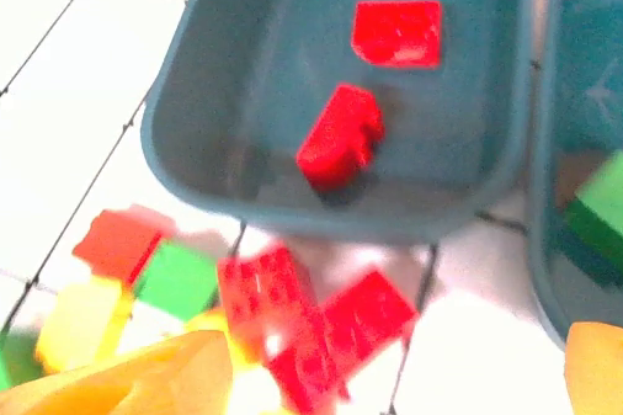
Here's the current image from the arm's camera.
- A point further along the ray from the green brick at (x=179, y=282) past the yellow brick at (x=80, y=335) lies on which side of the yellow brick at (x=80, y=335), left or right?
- Left
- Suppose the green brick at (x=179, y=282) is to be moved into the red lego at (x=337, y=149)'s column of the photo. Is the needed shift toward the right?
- Yes
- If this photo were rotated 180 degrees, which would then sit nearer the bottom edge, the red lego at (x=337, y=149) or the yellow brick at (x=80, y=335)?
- The red lego
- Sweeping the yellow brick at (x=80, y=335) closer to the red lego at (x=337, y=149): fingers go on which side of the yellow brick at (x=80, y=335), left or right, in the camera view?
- Left
